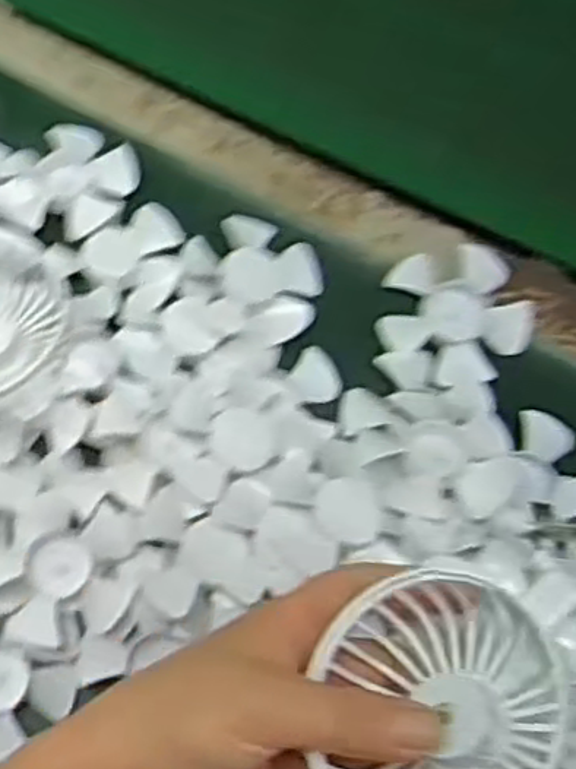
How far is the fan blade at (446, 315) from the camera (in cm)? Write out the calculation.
Endpoints: (375, 323), (536, 323)
Real size ~ 7.9 cm
Size in pixels = 536 - 375 = 161 px
Focal length ~ 980 px
Depth = focal length * real size / size in pixels = 980 * 7.9 / 161 = 48.1 cm
